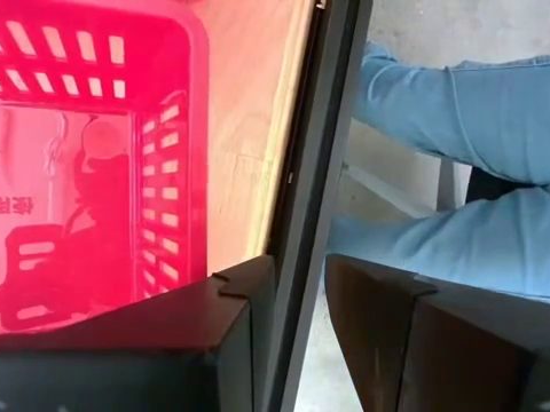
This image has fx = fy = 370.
**At what distance from the camera does pixel (309, 105) appear in centimetres? Just the number.**
17.1

**Report the depth value at pixel (353, 308). Give it in centimetres. Just the number.**
8.5

**What is the depth value of pixel (421, 55) in centimetres? Just the number.**
114.9

**Can you measure pixel (309, 105) to pixel (383, 160) in centimetres? Just the number.**
87.9

**distance from camera to pixel (383, 160) in centimetres? Just the number.**
100.4

**Using depth, how far is pixel (325, 47) from pixel (22, 177) in centimetres? Just the number.**
14.3

**farther from camera: pixel (22, 177) than pixel (400, 175)?**
no

